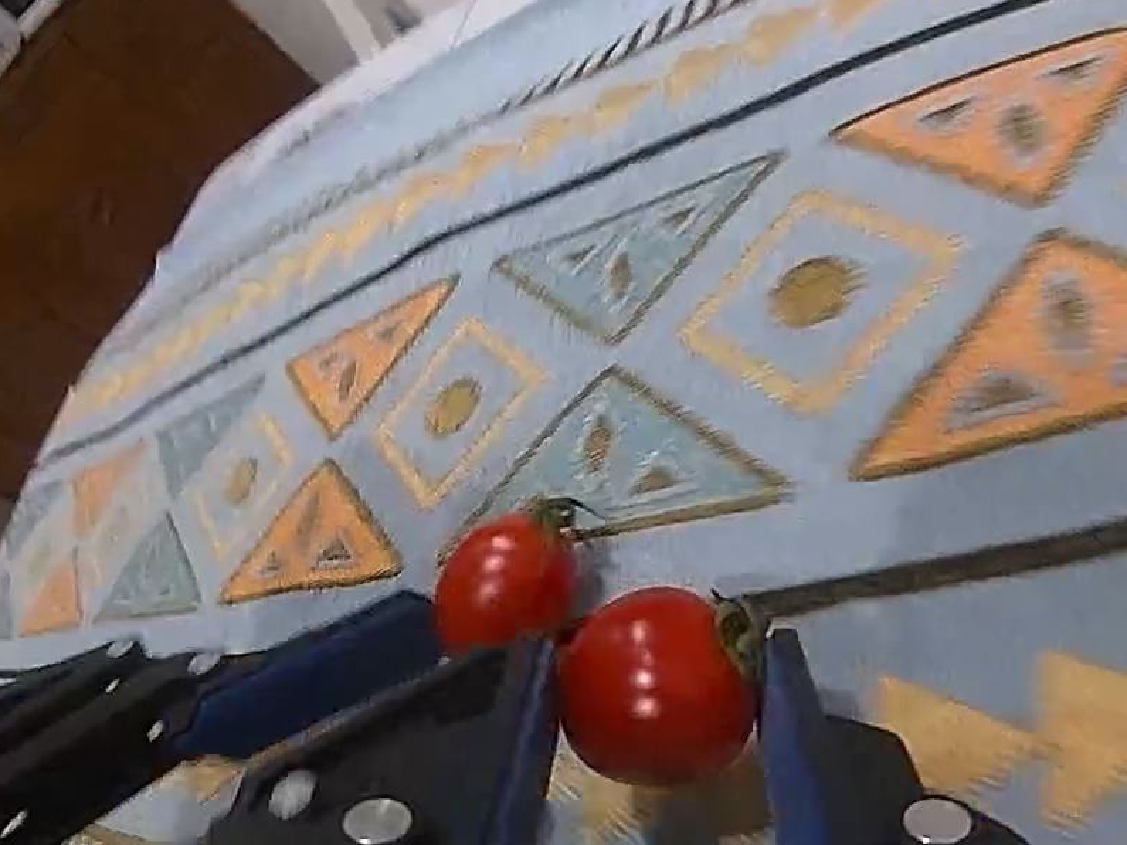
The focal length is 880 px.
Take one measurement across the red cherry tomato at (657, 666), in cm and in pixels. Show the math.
Physical size ≈ 2.9 cm
Endpoints: (657, 587), (657, 786)
Size in the image = 786 − 587 = 199 px
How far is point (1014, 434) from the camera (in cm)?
13.8
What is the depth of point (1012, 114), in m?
0.166
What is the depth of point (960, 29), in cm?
18.6
